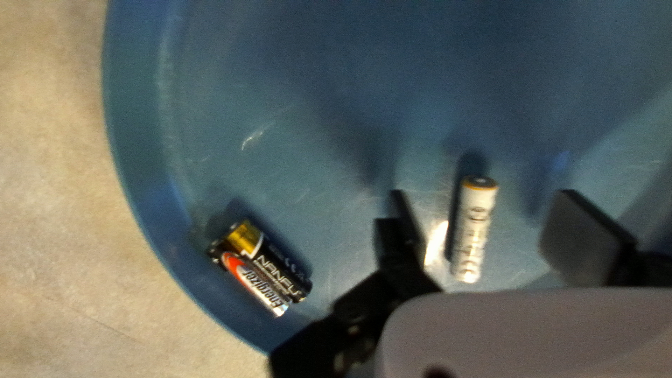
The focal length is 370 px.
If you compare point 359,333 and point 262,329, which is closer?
point 359,333

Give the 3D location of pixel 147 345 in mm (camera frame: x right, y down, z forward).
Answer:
(-114, 91, 224)

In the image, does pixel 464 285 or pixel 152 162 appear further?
pixel 464 285

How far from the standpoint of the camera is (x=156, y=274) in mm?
200

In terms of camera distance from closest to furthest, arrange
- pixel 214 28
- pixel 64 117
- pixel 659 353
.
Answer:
pixel 659 353 < pixel 214 28 < pixel 64 117

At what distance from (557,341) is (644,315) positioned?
0.02 metres

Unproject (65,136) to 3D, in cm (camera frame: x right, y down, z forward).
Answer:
(-12.3, -2.8, 16.9)

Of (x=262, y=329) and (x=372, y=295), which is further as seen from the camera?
(x=262, y=329)

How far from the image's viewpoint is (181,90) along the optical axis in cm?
15.2

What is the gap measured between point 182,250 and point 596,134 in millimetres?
186

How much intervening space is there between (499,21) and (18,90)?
0.20m

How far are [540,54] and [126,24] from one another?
0.493 ft

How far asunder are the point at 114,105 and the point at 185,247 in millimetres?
70

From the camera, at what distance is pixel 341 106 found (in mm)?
152

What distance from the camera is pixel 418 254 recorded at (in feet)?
0.38

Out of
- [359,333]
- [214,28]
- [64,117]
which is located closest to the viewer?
[359,333]

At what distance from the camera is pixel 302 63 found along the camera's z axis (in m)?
0.15

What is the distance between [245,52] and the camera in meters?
0.14

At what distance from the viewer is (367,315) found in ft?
0.33

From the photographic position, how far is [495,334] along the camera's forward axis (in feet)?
0.23

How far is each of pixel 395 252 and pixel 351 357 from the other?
0.04 metres

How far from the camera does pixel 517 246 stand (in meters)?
0.17

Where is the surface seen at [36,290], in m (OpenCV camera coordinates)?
(-0.170, 0.054, 0.211)
